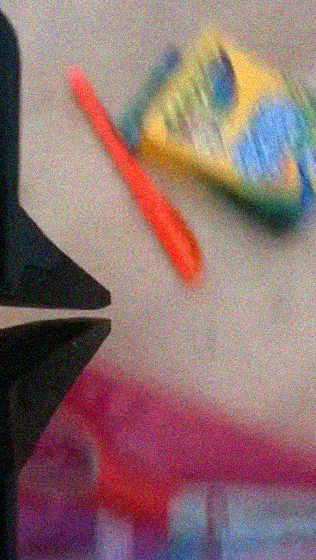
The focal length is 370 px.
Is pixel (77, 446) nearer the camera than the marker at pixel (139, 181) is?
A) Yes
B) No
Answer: A
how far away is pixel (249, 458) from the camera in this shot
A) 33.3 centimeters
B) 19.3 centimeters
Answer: B
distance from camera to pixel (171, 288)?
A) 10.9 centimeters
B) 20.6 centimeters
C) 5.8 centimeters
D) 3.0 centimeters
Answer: B
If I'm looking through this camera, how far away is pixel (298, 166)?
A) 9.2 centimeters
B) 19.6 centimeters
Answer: B
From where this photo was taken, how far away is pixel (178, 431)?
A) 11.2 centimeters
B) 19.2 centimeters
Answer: B
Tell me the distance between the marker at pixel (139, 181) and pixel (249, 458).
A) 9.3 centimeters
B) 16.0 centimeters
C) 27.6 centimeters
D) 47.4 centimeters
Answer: B
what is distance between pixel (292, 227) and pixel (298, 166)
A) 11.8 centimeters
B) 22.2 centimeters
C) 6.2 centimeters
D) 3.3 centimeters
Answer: D
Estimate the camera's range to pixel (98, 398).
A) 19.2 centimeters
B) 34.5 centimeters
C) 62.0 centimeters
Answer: A
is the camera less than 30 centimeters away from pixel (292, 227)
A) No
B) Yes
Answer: B
